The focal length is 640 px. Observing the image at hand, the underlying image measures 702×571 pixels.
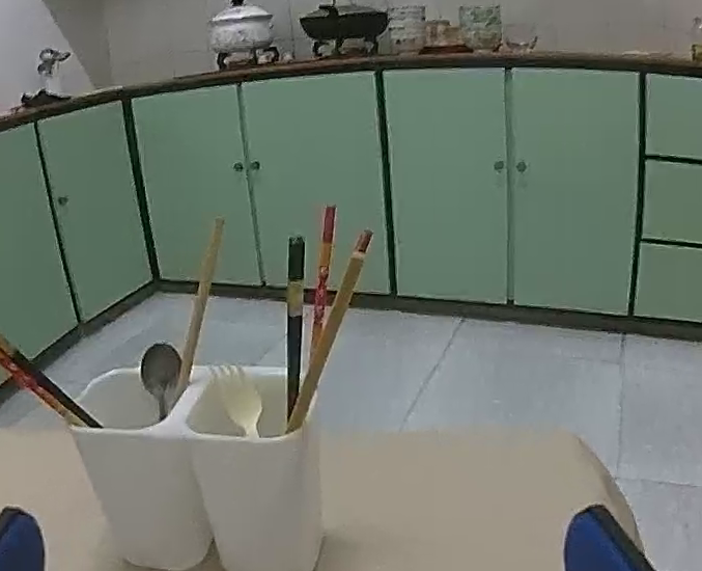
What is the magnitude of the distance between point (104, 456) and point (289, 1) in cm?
227.7

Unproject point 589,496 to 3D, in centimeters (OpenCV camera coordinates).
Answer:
(17.7, 15.1, 42.7)

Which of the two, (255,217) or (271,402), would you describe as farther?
(255,217)

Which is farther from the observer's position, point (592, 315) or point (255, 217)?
point (255, 217)

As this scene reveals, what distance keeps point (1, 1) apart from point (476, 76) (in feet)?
6.002

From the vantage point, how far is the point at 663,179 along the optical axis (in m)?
1.537

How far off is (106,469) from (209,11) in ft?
8.025

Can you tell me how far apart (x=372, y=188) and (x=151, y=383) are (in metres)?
1.542

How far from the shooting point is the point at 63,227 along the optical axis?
1.866 meters

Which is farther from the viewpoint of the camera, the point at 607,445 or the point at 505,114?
the point at 505,114

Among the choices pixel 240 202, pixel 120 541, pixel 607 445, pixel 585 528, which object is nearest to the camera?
pixel 585 528

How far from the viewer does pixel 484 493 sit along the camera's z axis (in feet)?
1.451

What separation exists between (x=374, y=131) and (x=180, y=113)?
68.4 cm

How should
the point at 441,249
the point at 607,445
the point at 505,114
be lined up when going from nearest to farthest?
the point at 607,445 → the point at 505,114 → the point at 441,249

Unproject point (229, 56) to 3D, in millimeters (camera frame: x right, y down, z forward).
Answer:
(-415, -813, 2122)

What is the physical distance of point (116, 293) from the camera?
212.4 centimetres

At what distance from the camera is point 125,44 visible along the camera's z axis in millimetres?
2614

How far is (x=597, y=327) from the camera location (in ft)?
5.795

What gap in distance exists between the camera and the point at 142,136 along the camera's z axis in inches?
83.65

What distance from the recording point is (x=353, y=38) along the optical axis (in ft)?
6.551

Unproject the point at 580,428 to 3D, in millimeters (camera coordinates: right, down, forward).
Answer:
(520, 311, 1345)

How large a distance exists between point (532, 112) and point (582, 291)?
0.521m

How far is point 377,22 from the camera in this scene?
1.945 meters
